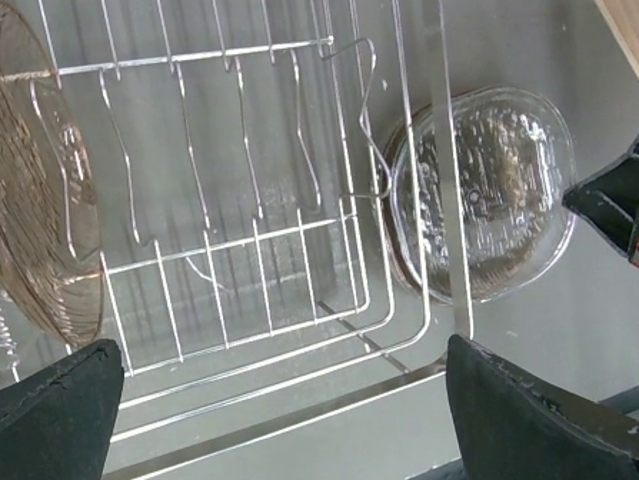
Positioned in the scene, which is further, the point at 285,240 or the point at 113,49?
the point at 285,240

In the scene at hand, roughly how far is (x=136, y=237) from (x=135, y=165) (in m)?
0.04

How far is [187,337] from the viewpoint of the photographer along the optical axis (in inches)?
13.87

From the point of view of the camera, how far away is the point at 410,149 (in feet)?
1.21

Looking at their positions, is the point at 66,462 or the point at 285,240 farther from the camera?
the point at 285,240

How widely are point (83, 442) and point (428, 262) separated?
32.2 cm

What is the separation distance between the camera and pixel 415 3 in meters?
0.40

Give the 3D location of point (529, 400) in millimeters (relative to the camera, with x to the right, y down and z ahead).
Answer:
(37, 28, 99)

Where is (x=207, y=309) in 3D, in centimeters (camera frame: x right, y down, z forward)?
(-7.3, 4.5, 35.6)

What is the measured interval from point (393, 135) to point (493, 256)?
0.375ft

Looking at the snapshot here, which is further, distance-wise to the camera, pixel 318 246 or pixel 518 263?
pixel 518 263

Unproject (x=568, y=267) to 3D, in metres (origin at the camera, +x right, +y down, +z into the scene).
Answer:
(0.210, 0.024, 0.488)

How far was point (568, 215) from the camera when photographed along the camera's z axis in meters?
0.43

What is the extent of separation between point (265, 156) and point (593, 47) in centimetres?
29.6

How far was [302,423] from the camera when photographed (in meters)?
0.39

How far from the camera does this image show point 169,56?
0.33 metres

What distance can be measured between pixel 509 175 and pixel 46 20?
0.32m

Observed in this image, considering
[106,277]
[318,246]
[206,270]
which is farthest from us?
[318,246]

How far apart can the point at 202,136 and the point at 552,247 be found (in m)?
0.27

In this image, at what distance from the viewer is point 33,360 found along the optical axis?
31.2 cm

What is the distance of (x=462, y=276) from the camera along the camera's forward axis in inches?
15.75

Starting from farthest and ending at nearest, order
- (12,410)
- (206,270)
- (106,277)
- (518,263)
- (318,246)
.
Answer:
(518,263) → (318,246) → (206,270) → (106,277) → (12,410)

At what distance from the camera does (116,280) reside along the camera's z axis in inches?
12.99
